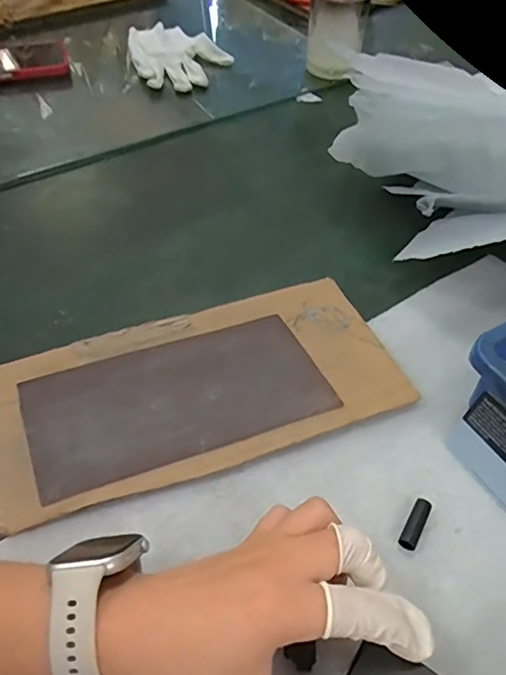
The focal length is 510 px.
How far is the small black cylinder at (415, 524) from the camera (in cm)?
30.4
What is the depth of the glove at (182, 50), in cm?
69.7
